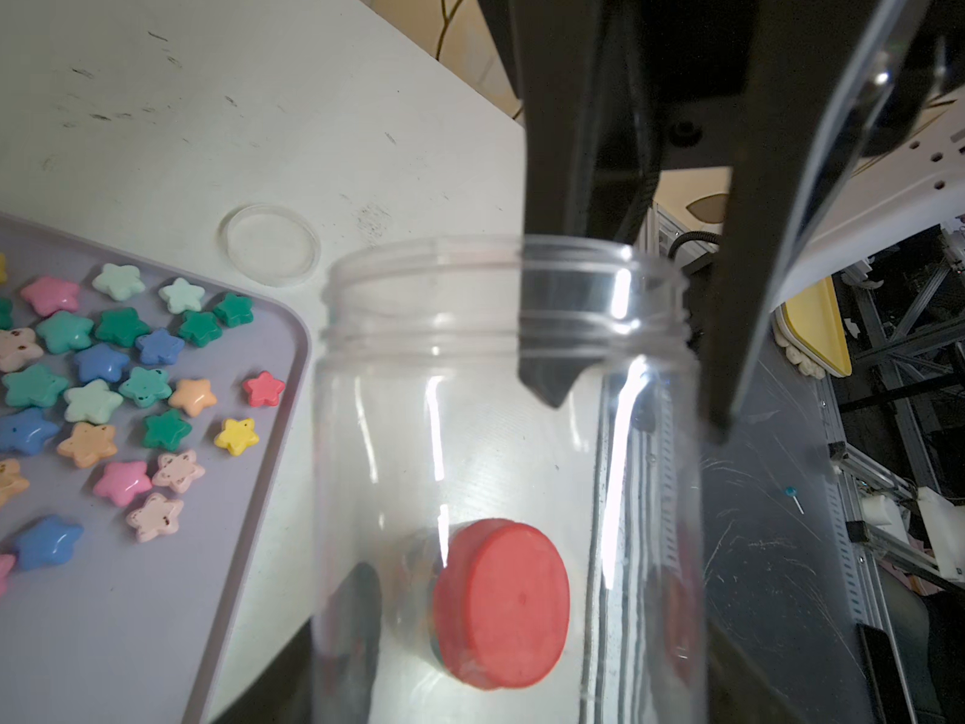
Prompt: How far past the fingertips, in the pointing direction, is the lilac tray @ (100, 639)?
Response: 6.3 cm

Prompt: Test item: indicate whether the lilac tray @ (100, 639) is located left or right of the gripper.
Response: Left

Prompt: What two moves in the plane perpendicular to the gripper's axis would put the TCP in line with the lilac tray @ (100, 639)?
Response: Left: 21.2 cm, down: 12.6 cm

